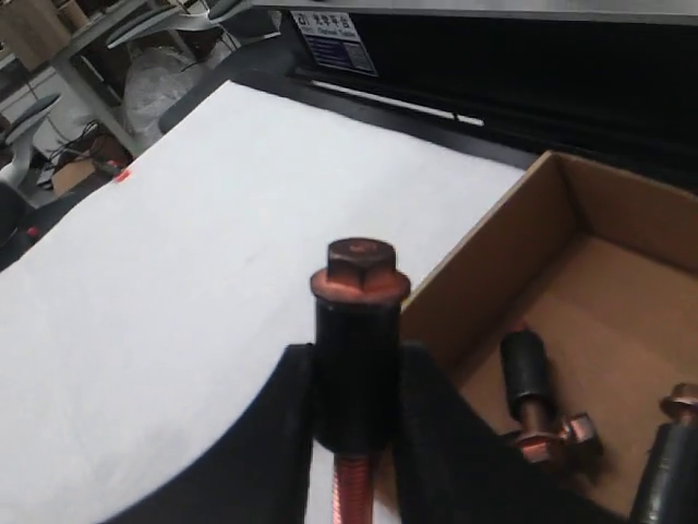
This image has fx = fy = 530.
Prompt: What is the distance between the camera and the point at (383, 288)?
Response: 9.9 cm.

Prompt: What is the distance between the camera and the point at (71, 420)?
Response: 33.0 cm.

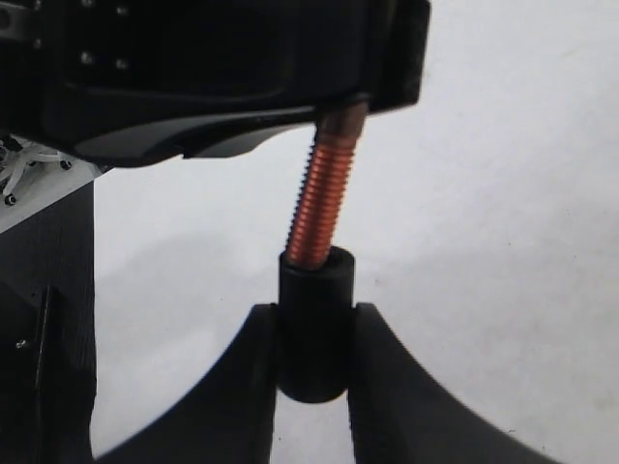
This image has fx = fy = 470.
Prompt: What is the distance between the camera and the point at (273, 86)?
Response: 7.5 cm.

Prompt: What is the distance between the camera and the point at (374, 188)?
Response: 36.5 cm.

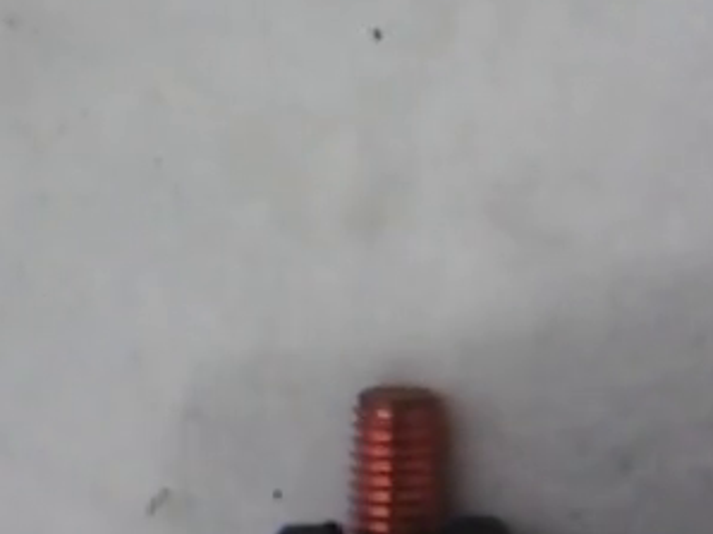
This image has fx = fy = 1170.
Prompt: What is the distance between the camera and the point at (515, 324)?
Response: 11.2 cm.

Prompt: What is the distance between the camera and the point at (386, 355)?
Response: 11.6 cm.

